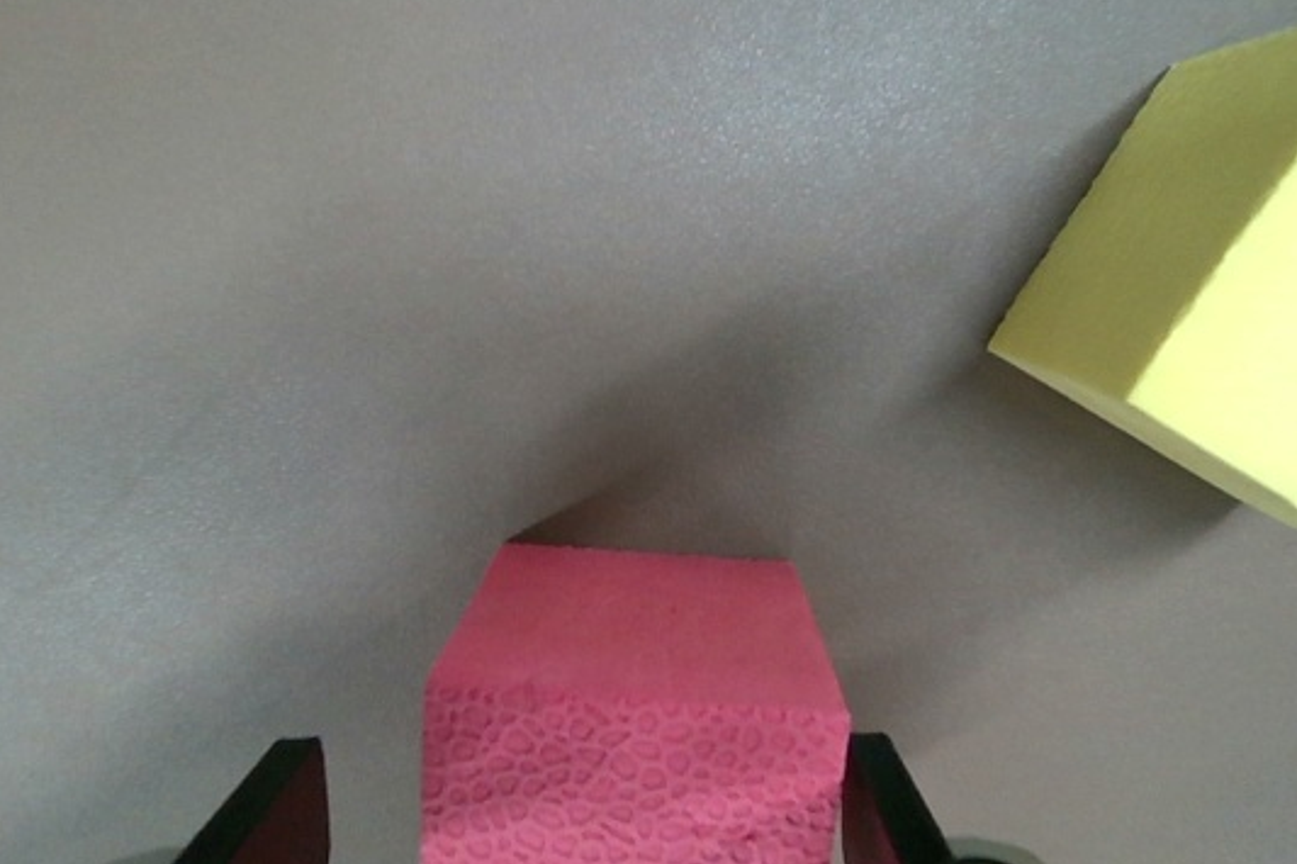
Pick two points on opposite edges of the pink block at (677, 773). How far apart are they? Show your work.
Actual size ≈ 6.0 cm
Opposite edges: (423, 769), (839, 777)
Apparent size = sqrt((839 - 423)^2 + (777 - 769)^2) = 416 px
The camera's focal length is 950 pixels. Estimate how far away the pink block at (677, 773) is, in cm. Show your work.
Depth = focal length * actual size / apparent size = 950 * 6.0 / 416 = 13.7 cm
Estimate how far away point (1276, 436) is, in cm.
12.3
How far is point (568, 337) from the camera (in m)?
0.181
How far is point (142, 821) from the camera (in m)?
0.206
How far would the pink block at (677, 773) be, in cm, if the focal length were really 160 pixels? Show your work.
Depth = focal length * actual size / apparent size = 160 * 6.0 / 416 = 2.3 cm
